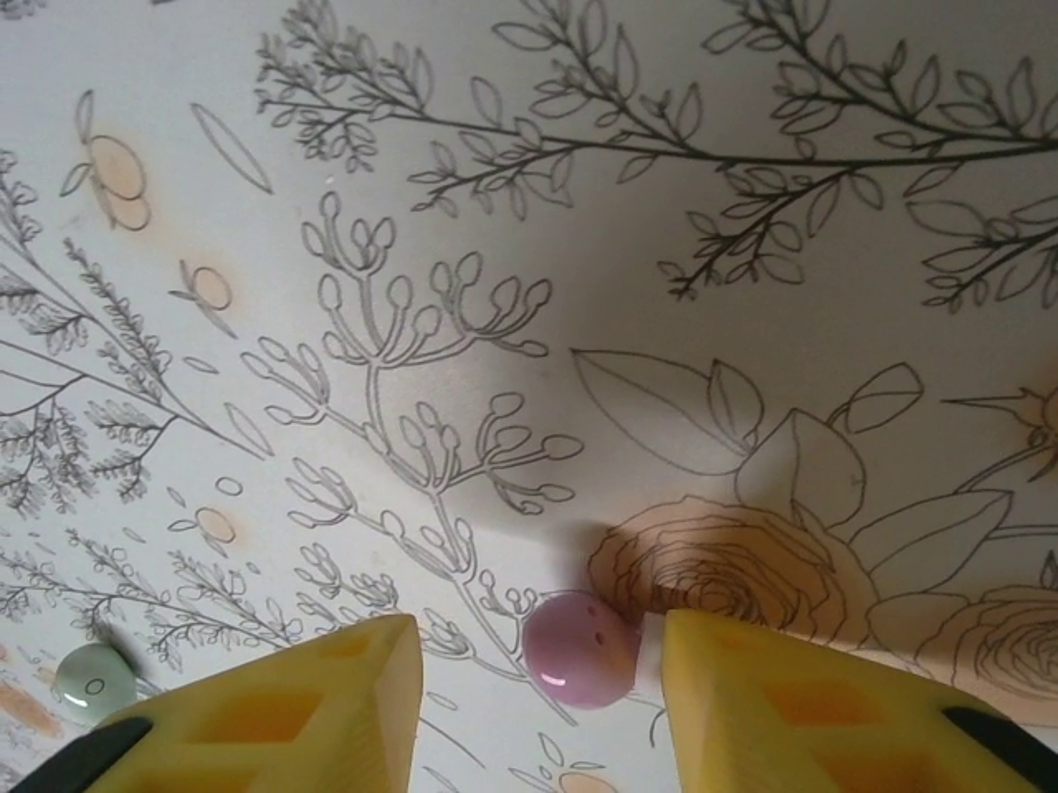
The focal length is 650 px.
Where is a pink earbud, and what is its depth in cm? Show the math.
Position in the image: (579, 650)
Edges: (523, 640), (637, 659)
Apparent size = sqrt((637 - 523)^2 + (659 - 640)^2) = 116 px
Physical size ≈ 1.8 cm
Distance = focal length * physical size / apparent size = 650 * 1.8 / 116 = 10.1 cm
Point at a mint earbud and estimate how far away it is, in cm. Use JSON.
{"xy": [93, 674], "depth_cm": 16.7}
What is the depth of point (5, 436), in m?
0.138
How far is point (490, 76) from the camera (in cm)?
6.9
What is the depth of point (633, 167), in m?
0.069
